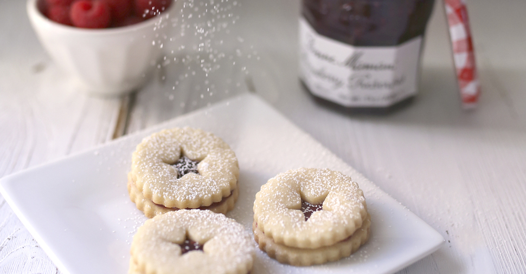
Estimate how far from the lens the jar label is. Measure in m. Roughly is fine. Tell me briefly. Depth: 0.47 m.
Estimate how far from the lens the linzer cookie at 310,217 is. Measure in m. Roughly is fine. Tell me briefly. Depth: 0.37 m.
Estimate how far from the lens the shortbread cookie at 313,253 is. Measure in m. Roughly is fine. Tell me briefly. Depth: 0.36 m.
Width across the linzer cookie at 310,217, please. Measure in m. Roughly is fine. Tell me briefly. Approximately 0.06 m.
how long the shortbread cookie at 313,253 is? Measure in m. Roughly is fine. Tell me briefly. I make the shortbread cookie at 313,253 about 0.05 m.
